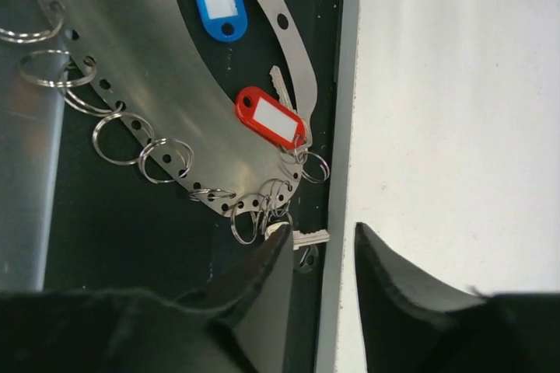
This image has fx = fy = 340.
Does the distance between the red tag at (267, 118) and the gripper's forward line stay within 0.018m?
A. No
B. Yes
A.
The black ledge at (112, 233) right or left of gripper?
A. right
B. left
B.
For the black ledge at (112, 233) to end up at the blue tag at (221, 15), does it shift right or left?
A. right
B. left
A.
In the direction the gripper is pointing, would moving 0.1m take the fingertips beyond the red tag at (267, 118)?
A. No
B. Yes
B.
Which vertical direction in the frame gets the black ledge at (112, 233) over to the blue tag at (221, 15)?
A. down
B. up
B.
